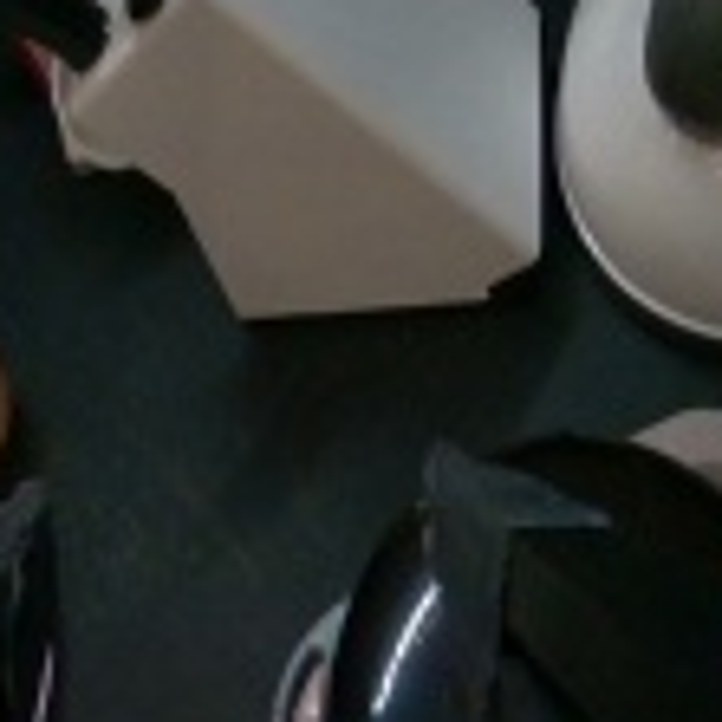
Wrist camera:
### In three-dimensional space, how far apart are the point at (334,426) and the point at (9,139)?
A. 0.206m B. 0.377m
A

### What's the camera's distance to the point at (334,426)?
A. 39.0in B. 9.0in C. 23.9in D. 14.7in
D

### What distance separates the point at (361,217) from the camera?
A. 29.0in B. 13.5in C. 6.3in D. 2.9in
B

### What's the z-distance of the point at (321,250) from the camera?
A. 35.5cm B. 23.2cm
A

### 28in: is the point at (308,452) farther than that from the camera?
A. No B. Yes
A

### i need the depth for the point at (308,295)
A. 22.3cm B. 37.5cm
B

